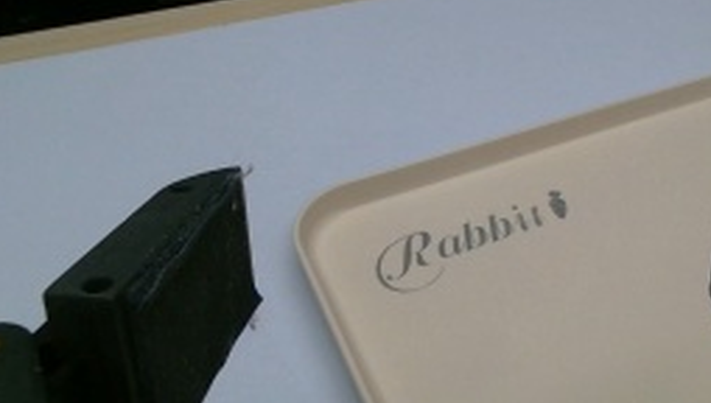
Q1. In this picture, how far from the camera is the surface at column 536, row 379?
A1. 21.7 centimeters.

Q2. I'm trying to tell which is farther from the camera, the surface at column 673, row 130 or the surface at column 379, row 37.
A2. The surface at column 379, row 37.

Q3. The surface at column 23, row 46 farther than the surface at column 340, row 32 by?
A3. 14.5 centimeters.

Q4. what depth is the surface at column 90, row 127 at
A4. 37.9 centimeters.

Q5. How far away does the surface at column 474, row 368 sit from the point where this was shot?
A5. 22.4 centimeters.

